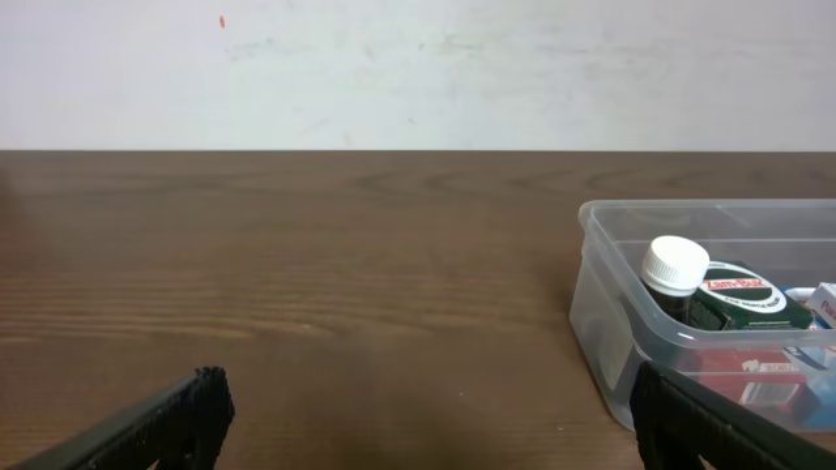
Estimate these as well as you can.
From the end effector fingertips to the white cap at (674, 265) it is 186 millimeters.
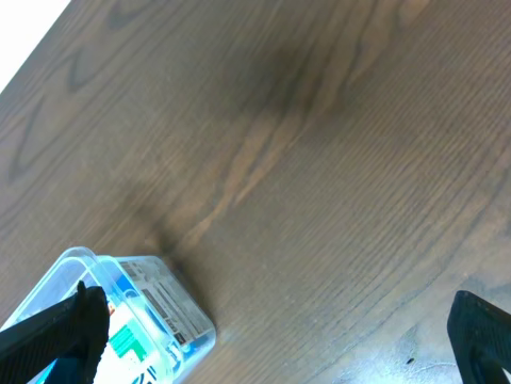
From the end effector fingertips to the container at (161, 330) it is 214 millimeters.
